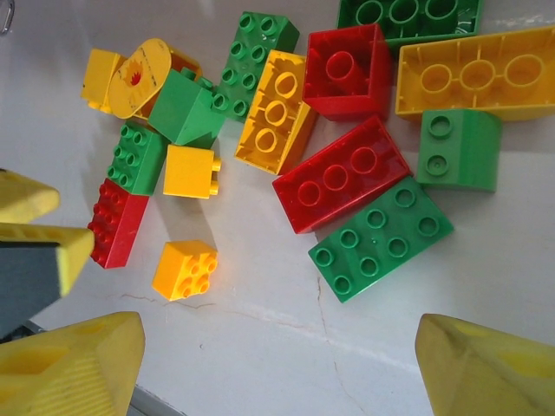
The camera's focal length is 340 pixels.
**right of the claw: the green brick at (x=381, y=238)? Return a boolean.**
True

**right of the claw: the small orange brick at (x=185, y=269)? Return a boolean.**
False

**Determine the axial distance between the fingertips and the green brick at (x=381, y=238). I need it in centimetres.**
Looks like 6.9 cm.

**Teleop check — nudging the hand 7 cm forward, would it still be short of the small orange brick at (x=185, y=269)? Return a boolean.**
True

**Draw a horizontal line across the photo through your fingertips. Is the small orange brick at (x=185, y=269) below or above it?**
In the photo, the small orange brick at (x=185, y=269) is above the fingertips.

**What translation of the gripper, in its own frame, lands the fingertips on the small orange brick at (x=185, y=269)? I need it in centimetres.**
It's 5.8 cm left, 5.5 cm down and 9.9 cm forward.

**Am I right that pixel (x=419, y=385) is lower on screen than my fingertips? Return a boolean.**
True.

